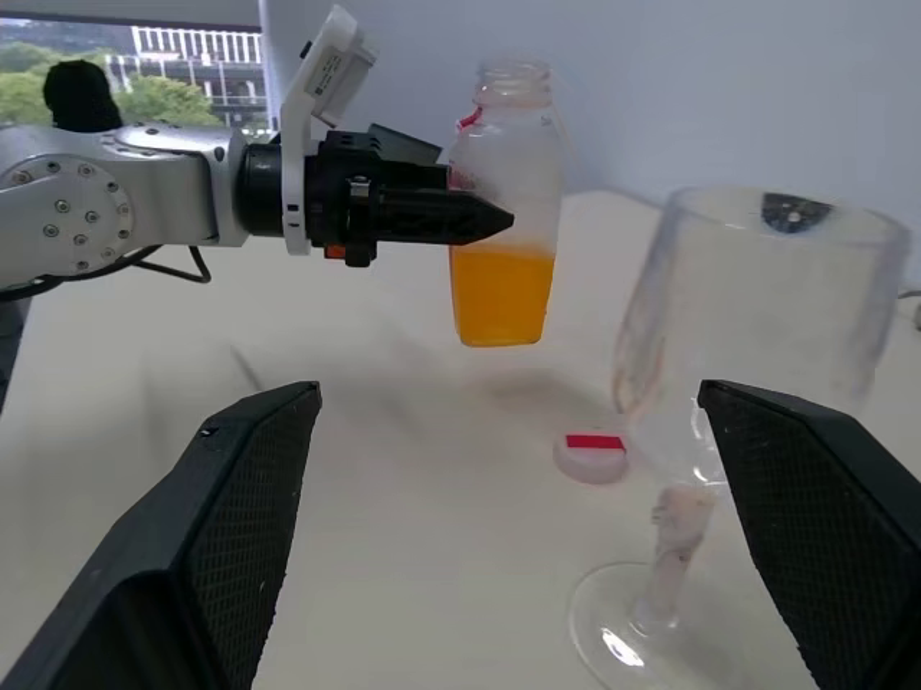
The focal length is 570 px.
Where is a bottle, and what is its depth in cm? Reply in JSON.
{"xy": [507, 151], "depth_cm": 27.4}
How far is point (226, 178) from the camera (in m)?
0.273
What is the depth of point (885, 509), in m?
0.062
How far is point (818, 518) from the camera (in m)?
0.071
